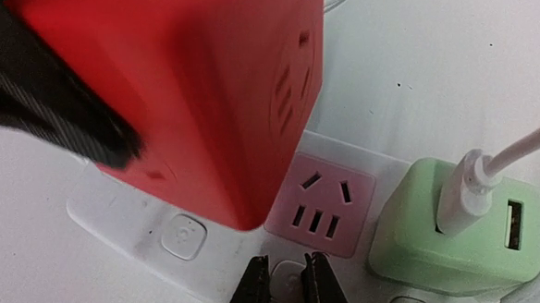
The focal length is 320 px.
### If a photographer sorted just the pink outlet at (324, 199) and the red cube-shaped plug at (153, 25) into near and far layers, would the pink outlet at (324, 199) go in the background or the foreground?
The background

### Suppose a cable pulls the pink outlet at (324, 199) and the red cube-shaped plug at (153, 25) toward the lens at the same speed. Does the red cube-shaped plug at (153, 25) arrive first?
Yes

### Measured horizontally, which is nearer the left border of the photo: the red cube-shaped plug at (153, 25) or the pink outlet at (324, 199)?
The red cube-shaped plug

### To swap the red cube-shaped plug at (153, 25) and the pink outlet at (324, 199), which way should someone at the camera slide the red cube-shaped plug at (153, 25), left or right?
Right

